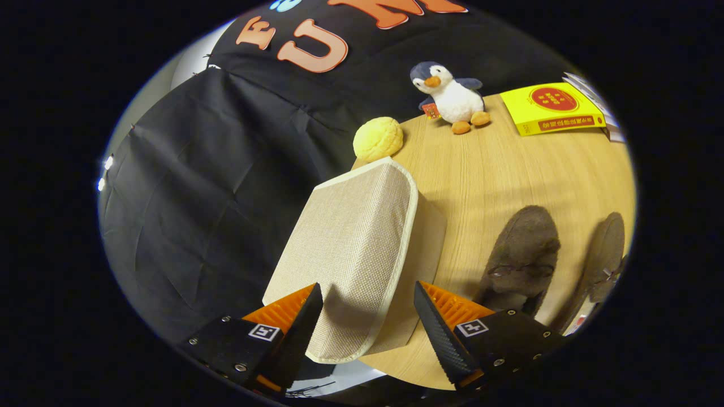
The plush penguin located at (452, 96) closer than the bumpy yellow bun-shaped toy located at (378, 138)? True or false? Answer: true
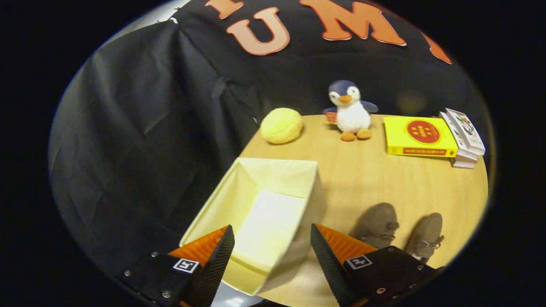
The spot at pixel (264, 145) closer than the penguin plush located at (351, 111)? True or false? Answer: false
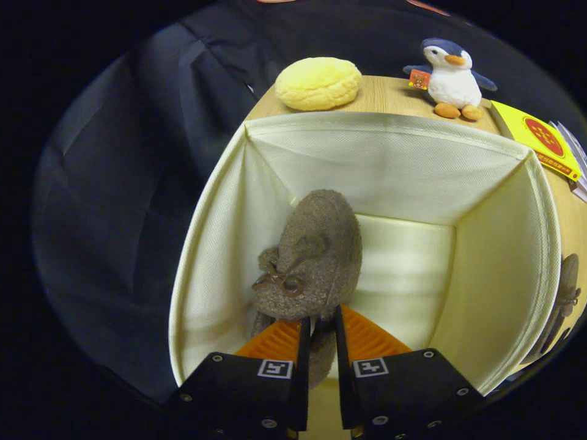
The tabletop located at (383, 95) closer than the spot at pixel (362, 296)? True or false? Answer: false
